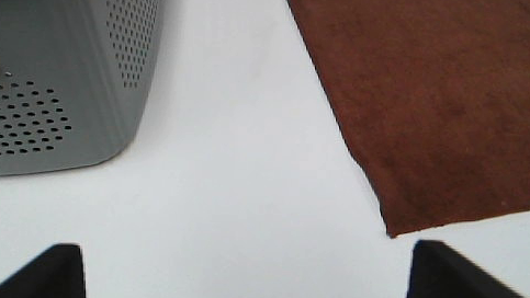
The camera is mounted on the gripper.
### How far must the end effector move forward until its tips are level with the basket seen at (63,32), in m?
Approximately 0.257 metres.

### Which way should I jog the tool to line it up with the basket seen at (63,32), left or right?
Pretty sure it's left.

